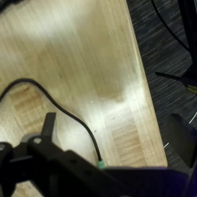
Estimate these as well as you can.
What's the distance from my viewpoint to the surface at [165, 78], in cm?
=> It's roughly 131.6 centimetres from the lens.
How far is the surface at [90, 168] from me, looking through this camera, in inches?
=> Its depth is about 3.4 inches.
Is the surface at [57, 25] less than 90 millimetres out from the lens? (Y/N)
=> N
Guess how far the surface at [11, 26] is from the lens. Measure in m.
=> I'd say 0.167 metres.
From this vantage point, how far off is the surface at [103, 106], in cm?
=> The surface at [103, 106] sits about 20.6 centimetres away.
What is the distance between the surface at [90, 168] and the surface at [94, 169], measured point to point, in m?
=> I get 0.002 metres.
